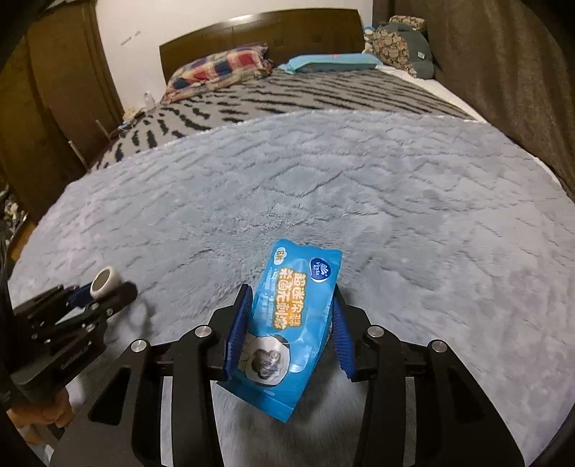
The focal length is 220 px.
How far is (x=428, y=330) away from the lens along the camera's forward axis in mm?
125

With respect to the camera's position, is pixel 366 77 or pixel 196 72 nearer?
pixel 366 77

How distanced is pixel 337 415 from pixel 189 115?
3.166ft

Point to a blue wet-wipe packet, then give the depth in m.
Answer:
(291, 323), 0.101 m

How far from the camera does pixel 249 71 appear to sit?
0.95 metres

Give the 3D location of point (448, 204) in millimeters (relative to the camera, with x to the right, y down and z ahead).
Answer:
(190, -37, 207)

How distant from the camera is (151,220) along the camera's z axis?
26.5cm

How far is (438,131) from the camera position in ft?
1.12

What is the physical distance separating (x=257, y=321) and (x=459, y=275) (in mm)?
171

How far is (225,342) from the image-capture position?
0.238 feet

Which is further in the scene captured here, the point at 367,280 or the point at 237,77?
the point at 237,77

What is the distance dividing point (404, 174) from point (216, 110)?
665 mm

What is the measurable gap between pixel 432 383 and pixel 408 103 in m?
0.71

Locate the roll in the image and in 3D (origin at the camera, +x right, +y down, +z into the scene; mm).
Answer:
(105, 281), at (-151, 38, 136)

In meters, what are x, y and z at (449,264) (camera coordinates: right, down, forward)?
(0.146, 0.025, 0.157)

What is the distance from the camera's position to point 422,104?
1.653ft

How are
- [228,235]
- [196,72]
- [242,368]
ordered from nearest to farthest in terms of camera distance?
[242,368]
[228,235]
[196,72]

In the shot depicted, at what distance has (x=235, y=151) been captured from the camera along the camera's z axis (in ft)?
1.13

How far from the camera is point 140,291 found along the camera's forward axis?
189 mm

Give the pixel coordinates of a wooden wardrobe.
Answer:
[54, 89]
